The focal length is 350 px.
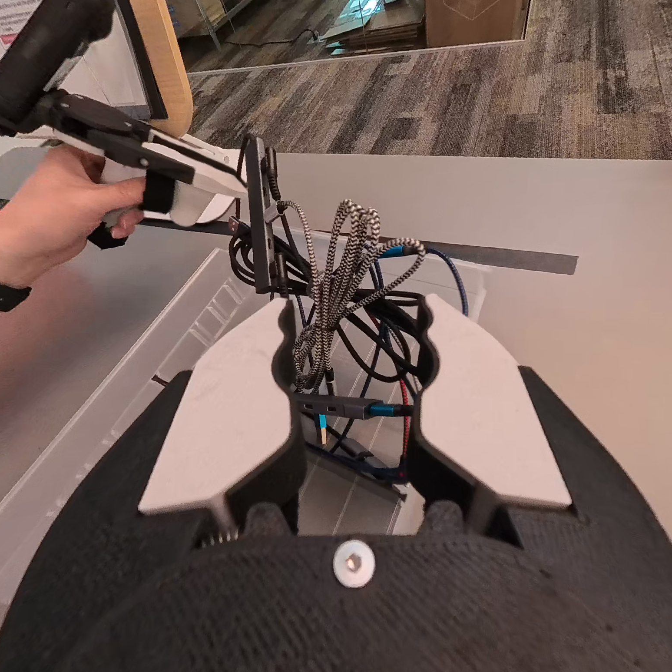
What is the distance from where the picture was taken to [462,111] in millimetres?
1710

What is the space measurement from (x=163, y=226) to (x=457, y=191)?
404 mm

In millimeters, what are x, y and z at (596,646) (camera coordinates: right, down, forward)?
(32, 38, 42)

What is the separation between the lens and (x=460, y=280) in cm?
22.2

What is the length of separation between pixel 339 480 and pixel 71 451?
0.177 m

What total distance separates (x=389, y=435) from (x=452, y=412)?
210mm

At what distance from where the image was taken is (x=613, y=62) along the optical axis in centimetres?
161.4

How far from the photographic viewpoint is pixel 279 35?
2.987 metres

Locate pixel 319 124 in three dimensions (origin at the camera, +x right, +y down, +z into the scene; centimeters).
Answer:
(-8.8, -124.8, 199.3)

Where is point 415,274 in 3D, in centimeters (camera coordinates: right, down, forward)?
(7.0, -5.4, 29.5)

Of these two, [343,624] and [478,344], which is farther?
[478,344]

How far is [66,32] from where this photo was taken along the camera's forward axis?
0.237 m

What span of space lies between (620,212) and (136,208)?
18.35 inches

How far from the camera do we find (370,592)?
49 millimetres

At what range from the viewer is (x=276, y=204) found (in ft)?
0.714

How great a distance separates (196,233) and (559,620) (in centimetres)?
51.9

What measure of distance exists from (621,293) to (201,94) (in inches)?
127.72

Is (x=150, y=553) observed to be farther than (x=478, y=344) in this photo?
No

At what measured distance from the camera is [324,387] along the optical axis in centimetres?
28.3

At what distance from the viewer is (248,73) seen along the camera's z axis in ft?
8.746
